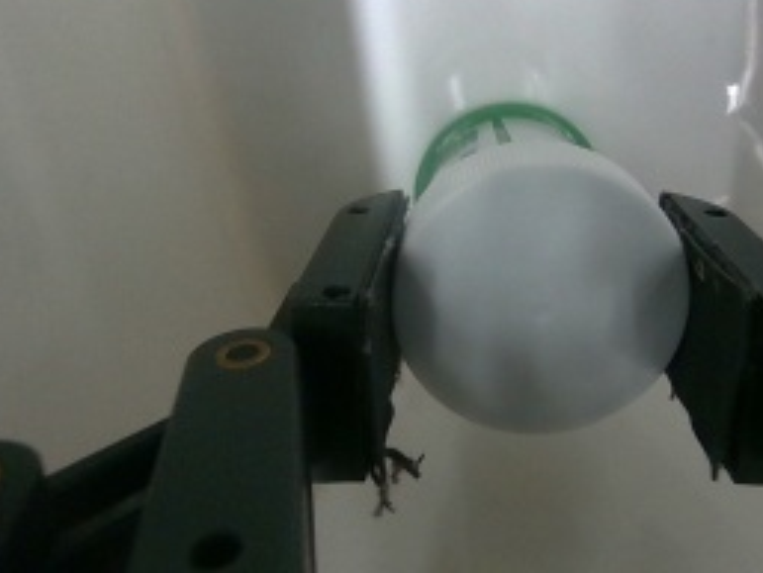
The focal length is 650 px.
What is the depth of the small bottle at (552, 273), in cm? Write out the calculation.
Physical size ≈ 4.0 cm
Endpoints: (401, 246), (688, 298)
Size in the image = √((688 - 401)² + (298 - 246)²) = 292 px
Depth = focal length × physical size / size in the image = 650 × 4.0 / 292 = 8.9 cm
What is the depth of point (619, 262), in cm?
8.5
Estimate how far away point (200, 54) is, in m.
0.128
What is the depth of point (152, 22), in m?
0.125
